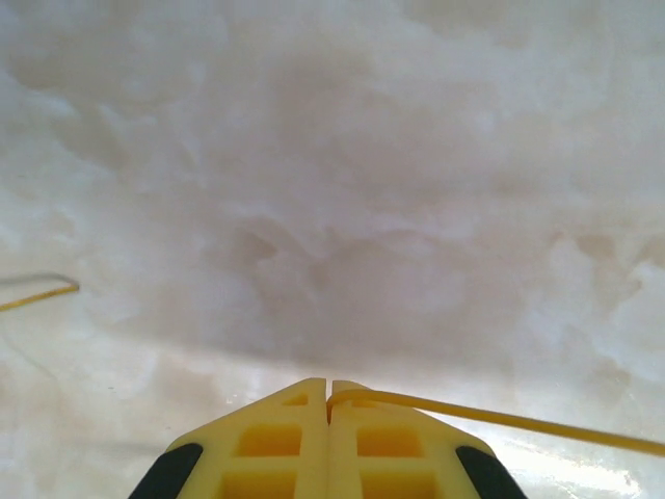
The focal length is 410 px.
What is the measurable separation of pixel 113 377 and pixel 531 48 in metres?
0.16

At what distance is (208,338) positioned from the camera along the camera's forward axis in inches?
5.11

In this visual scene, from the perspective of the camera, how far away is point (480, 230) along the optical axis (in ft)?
0.38

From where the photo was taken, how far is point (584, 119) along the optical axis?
0.356 ft

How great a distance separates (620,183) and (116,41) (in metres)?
0.15

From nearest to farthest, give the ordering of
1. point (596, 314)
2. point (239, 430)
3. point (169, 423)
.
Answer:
point (239, 430)
point (596, 314)
point (169, 423)

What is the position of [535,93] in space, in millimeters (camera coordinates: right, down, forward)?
(57, -43, 110)

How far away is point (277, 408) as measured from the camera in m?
0.08

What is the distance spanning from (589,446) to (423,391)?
0.05 m

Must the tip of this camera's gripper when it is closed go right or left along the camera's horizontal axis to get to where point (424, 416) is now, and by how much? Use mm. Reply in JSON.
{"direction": "right", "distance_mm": 17}

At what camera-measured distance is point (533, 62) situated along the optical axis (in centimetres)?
10.9

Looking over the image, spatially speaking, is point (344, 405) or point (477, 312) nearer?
point (344, 405)

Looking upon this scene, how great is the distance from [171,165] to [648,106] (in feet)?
0.44

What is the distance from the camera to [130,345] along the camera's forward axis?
134 millimetres

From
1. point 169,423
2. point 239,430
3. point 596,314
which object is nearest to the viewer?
point 239,430

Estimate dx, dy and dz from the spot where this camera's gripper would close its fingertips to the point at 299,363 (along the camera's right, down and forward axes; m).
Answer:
(-0.009, 0.000, 0.032)

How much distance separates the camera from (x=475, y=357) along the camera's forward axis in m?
0.12

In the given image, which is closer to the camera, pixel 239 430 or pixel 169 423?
pixel 239 430

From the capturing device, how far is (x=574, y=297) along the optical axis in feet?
0.37

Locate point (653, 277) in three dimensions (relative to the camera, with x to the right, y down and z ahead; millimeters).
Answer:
(88, 7, 109)

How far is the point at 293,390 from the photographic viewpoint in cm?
8.4

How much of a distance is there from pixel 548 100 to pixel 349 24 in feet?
0.19

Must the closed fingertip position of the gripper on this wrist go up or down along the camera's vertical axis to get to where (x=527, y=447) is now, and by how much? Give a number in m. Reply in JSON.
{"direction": "down", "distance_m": 0.022}

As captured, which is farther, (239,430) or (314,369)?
(314,369)

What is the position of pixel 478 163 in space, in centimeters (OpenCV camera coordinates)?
(4.3, -2.5, 11.3)

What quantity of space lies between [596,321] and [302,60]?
111 mm

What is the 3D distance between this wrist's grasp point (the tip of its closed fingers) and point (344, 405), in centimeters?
1.7
